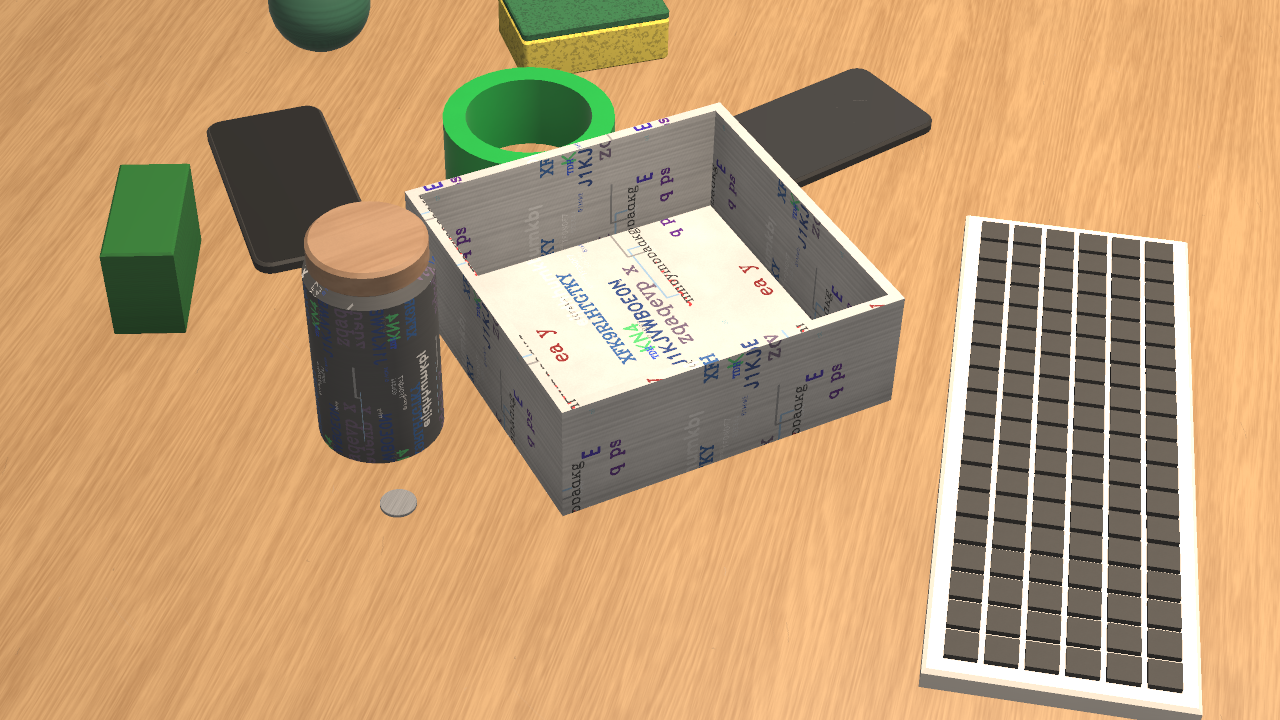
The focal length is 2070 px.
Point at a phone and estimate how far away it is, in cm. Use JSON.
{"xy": [834, 124], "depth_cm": 131.2}
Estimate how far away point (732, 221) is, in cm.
123.3
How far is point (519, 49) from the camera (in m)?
1.348
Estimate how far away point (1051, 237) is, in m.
1.216
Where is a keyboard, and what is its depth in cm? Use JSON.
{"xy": [1068, 477], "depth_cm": 107.0}
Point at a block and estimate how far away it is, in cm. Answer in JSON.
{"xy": [151, 249], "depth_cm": 112.5}
